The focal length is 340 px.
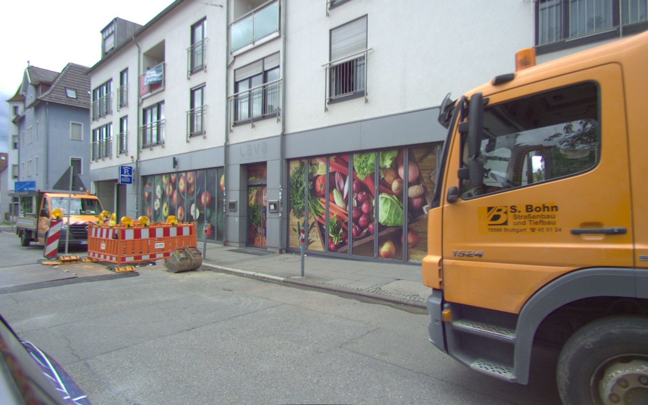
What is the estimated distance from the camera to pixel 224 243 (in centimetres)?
1308

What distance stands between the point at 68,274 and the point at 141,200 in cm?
1139

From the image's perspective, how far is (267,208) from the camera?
11564 millimetres

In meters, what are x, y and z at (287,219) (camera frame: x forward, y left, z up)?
(11.15, 1.04, -0.58)

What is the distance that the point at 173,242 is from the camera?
10.9m

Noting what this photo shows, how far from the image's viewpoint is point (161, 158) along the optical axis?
55.2 feet

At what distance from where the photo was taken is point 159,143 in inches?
681

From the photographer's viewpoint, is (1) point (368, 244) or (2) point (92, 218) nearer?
(1) point (368, 244)

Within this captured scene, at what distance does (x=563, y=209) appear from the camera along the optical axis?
2153mm

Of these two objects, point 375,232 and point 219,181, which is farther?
point 219,181

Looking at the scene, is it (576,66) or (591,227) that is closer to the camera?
(591,227)

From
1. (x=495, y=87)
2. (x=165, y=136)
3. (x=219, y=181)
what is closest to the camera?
(x=495, y=87)

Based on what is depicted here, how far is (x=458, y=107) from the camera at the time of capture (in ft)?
9.26

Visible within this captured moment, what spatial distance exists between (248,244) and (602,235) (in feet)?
39.1

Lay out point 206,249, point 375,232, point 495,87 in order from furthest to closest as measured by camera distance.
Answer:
point 206,249, point 375,232, point 495,87

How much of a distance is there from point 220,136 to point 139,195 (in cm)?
811

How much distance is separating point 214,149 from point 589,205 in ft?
43.3

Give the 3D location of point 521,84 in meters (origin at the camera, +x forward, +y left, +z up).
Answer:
(2.41, -1.45, 0.81)

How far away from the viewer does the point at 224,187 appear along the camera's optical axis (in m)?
13.1

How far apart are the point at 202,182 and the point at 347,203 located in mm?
7799

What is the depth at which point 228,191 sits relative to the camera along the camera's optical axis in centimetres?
1320

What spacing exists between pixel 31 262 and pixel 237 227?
6.24 metres

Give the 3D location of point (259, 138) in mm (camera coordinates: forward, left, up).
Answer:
(12004, 2141, 2178)
